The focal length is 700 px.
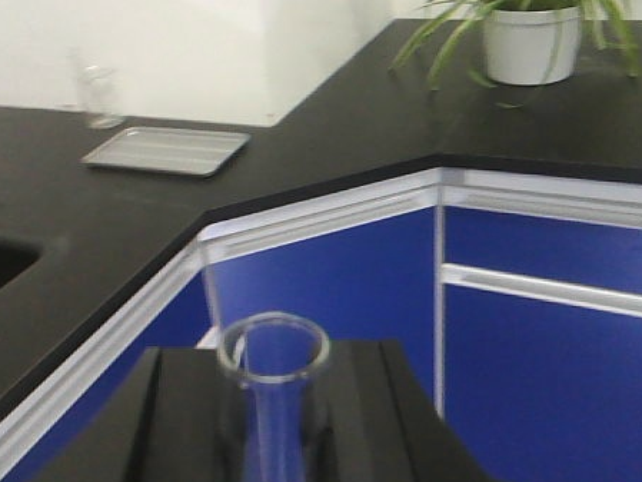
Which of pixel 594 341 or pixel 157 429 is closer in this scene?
pixel 157 429

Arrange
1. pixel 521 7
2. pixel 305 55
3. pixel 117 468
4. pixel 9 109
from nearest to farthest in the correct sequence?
1. pixel 117 468
2. pixel 521 7
3. pixel 305 55
4. pixel 9 109

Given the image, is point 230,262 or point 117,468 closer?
point 117,468

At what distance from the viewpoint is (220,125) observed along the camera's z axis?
1.198 meters

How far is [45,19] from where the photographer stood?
1231 millimetres

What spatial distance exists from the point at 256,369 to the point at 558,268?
1052 millimetres

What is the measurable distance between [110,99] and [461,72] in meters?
0.642

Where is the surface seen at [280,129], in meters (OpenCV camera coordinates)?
(-0.066, -0.185, 1.160)

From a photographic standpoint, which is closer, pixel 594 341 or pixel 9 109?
pixel 594 341

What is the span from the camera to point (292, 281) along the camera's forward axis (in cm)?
107.0

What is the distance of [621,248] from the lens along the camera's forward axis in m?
1.043

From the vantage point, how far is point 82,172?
3.505ft

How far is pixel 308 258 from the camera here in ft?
3.482

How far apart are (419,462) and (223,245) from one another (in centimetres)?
91.5

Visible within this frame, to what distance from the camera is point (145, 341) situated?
0.885m

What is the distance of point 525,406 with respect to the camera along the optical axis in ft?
4.159

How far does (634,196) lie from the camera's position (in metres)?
0.979

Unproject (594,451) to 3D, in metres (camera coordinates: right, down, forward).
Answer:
(0.463, 0.358, 1.265)

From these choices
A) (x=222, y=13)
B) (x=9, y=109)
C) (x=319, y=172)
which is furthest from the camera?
(x=9, y=109)

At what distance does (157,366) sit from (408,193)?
3.237 feet

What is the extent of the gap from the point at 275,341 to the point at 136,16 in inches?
45.51

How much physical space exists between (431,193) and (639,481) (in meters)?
0.627

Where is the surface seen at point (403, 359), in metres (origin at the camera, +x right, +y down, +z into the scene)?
(0.014, 0.020, 0.118)
